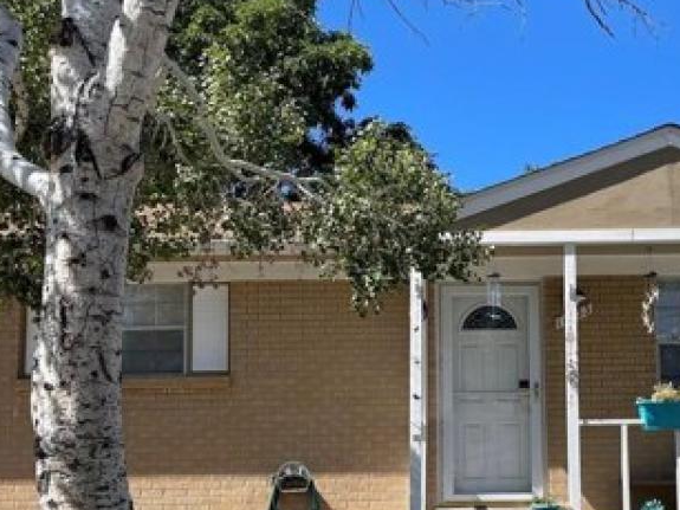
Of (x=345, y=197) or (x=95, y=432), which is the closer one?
(x=95, y=432)

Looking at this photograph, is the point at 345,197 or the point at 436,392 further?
the point at 436,392

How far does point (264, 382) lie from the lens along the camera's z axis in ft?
33.3

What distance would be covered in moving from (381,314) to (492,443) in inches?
67.1

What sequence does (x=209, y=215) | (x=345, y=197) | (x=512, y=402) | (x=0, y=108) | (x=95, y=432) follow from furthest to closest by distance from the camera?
(x=512, y=402) → (x=209, y=215) → (x=345, y=197) → (x=0, y=108) → (x=95, y=432)

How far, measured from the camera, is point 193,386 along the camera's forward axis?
33.5ft

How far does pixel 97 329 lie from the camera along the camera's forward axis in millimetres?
4575

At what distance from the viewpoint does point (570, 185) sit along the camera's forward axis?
30.2 feet

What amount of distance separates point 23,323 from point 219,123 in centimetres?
371

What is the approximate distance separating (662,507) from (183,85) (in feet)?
18.4

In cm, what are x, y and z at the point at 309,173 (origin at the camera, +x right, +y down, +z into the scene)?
(-26, -73, 953)

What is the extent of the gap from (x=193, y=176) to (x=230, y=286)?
96.4 inches

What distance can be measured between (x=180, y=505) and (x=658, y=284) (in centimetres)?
525

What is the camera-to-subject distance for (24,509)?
1020 centimetres

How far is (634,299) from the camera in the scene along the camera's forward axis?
10178mm

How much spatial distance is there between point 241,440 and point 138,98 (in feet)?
19.2

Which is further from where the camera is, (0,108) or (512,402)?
(512,402)

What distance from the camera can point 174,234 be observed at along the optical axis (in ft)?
28.4

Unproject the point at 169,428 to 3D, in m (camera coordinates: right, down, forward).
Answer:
(-1.66, 1.71, 10.18)

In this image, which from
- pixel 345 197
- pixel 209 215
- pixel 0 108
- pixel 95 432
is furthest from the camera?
pixel 209 215

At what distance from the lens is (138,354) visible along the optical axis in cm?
1048

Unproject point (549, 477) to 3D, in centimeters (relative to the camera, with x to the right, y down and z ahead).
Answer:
(205, 218, 972)

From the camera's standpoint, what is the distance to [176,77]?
673cm
